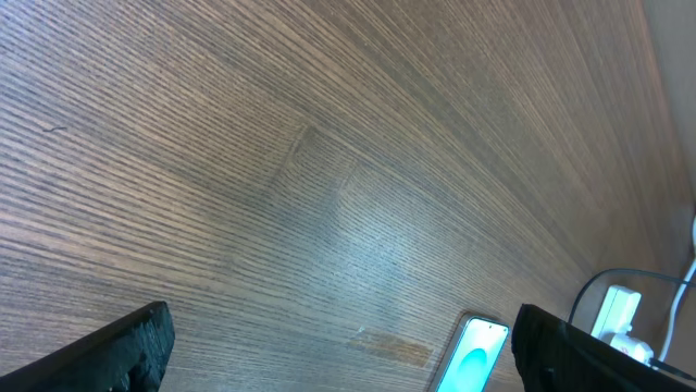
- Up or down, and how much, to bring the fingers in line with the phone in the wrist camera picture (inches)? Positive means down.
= 6.7
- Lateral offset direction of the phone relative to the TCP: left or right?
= right
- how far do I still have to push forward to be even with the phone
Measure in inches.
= 5.6
